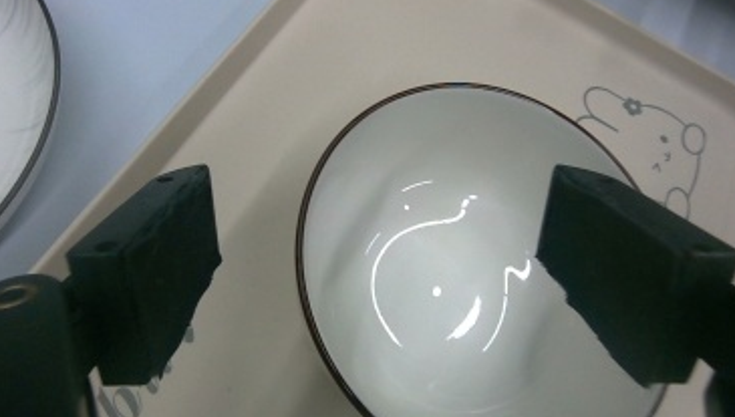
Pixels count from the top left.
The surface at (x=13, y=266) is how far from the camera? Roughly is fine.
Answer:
16 centimetres
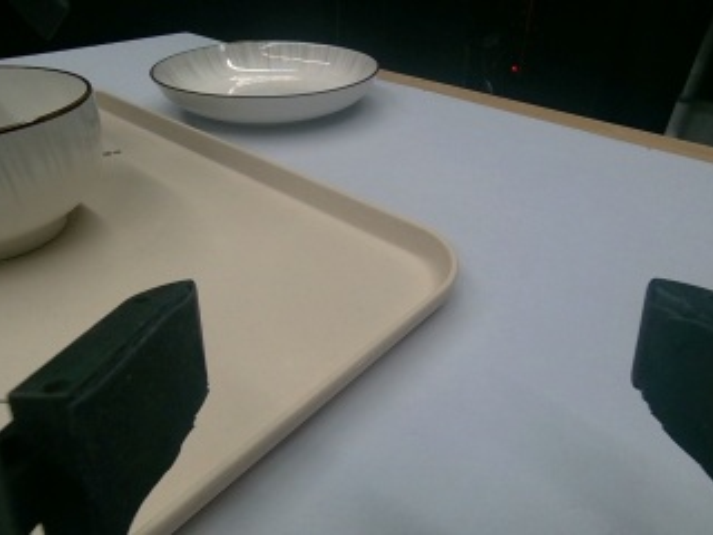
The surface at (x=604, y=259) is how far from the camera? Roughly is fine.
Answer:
23 centimetres
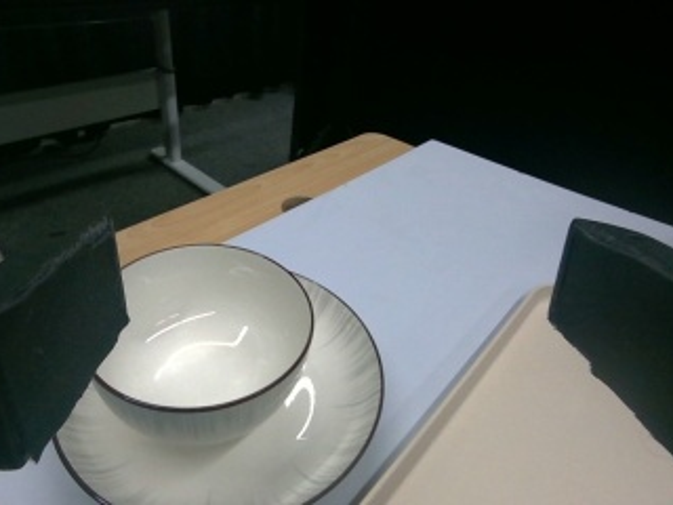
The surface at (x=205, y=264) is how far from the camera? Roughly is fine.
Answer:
27 centimetres
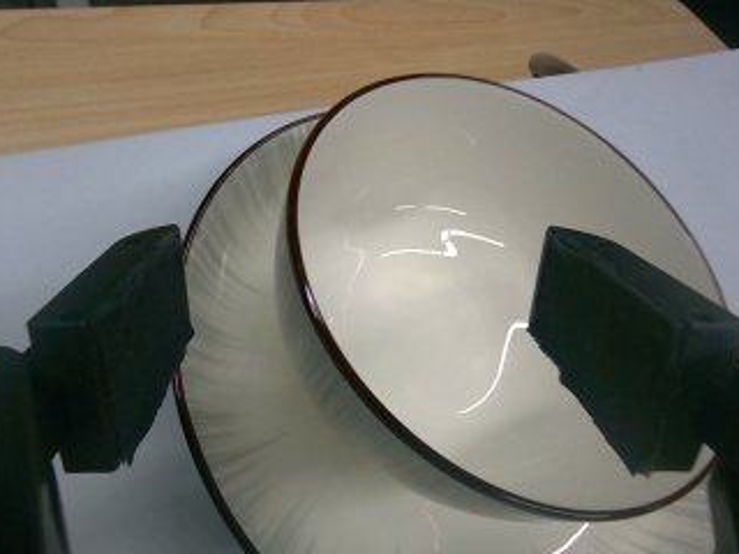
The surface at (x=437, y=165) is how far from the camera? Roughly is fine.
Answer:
16 centimetres
